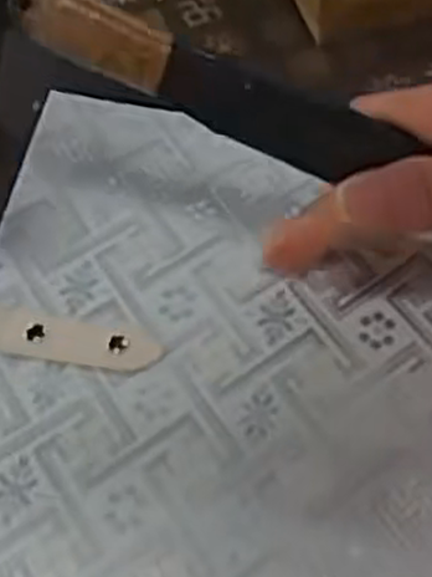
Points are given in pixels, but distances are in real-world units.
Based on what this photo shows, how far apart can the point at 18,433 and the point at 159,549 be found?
0.241ft

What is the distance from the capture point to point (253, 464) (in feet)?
1.140

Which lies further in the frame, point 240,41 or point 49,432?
point 240,41

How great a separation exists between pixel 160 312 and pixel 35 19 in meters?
0.132

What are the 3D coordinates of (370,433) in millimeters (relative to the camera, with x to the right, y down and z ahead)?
(60, 56, 352)

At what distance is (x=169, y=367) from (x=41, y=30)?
13.7 centimetres

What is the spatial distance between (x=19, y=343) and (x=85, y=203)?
76 millimetres

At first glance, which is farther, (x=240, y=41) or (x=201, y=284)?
(x=240, y=41)

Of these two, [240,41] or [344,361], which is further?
[240,41]

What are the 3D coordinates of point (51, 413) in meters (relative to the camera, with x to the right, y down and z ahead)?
(-0.064, 0.049, 0.364)

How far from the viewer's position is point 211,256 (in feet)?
1.328

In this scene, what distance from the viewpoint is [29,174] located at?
431mm

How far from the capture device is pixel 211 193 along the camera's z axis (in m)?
0.423

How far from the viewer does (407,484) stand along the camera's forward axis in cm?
33.8

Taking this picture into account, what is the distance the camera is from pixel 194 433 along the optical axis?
0.355 meters

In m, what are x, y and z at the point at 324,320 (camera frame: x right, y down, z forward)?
(0.045, 0.013, 0.381)

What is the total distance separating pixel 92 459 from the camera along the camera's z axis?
0.350 m

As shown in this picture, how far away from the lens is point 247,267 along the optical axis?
1.310 feet

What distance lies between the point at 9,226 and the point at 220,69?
0.144m

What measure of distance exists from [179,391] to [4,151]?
11.1cm

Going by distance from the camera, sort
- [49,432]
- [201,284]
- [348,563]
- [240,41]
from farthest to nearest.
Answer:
[240,41]
[201,284]
[49,432]
[348,563]

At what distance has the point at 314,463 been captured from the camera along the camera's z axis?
346 millimetres

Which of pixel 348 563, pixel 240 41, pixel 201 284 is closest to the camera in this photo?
pixel 348 563
